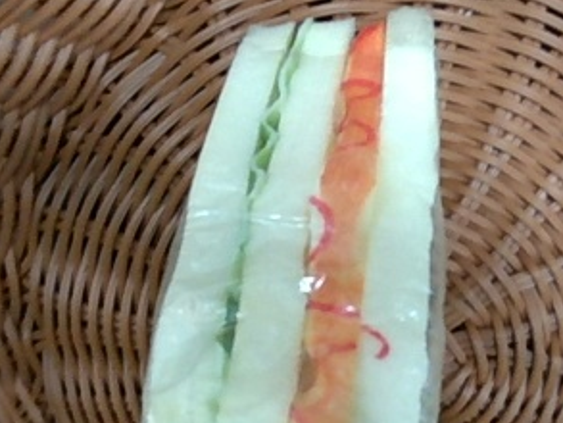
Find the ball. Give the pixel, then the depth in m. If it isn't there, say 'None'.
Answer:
None
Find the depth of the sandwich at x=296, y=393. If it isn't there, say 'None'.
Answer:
Around 0.130 m
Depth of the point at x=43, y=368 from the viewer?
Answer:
Around 0.228 m
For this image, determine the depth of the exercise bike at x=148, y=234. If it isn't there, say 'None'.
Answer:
None
